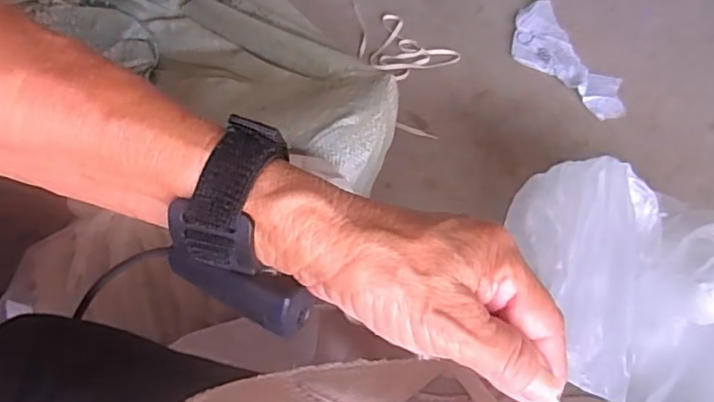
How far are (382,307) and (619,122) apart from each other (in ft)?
2.792

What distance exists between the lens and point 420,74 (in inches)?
39.93

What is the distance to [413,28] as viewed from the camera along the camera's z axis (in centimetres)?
108.4

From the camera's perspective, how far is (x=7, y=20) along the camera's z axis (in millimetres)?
236

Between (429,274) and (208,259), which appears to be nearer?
(429,274)

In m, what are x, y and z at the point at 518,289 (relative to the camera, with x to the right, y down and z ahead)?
(0.066, 0.036, 0.240)

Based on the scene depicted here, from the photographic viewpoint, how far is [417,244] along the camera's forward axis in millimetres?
221

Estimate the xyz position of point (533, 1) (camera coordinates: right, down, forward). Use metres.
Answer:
(0.348, -0.393, 1.131)

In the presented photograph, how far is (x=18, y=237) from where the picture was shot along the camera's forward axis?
2.550ft

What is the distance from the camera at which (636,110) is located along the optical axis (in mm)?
956

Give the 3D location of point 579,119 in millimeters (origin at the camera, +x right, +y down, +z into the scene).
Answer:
(365, -135, 953)

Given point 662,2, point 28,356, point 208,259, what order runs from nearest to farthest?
point 208,259
point 28,356
point 662,2

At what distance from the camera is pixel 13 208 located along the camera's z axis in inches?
30.82

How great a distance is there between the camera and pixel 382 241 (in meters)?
0.217

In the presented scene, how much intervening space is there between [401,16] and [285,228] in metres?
0.973

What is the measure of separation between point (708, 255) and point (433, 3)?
682mm

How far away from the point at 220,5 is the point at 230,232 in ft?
2.114

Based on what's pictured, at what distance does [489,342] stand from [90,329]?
21.4 centimetres

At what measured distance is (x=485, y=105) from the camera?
0.972 m

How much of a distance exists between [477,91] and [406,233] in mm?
815

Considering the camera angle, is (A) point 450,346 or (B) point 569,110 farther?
(B) point 569,110

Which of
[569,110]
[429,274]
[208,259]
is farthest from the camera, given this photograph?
[569,110]
